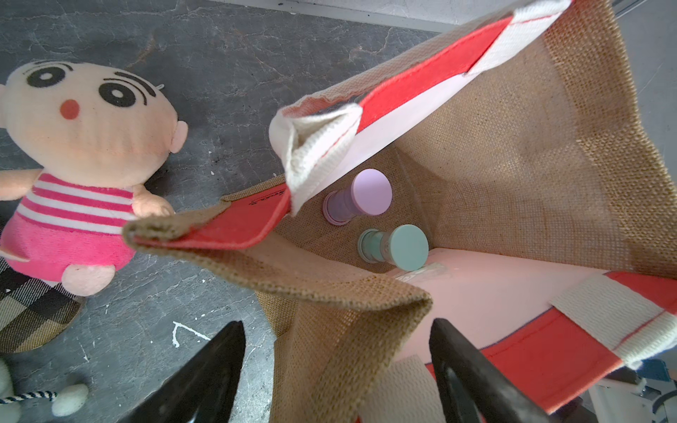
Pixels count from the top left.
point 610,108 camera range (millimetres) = 141
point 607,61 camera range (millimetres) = 133
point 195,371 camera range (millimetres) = 70
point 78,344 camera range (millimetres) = 230
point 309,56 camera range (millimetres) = 341
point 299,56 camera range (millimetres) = 336
